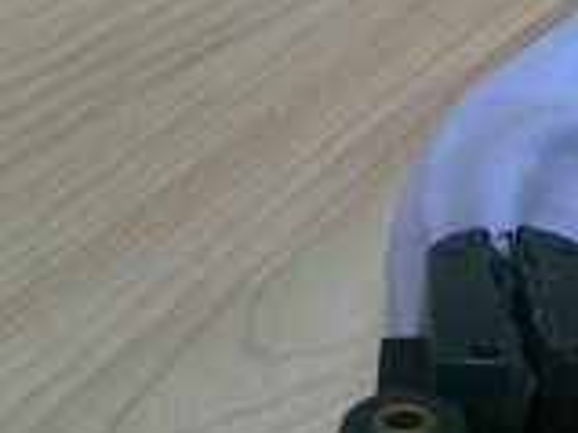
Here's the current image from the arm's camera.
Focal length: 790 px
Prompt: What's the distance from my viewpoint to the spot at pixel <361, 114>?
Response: roughly 15.9 cm

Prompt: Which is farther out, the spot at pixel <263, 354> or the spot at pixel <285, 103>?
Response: the spot at pixel <285, 103>

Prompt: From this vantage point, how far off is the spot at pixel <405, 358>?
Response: roughly 8.9 cm

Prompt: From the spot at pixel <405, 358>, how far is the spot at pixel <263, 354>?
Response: roughly 5.3 cm

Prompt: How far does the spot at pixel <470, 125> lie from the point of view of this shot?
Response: roughly 14.5 cm

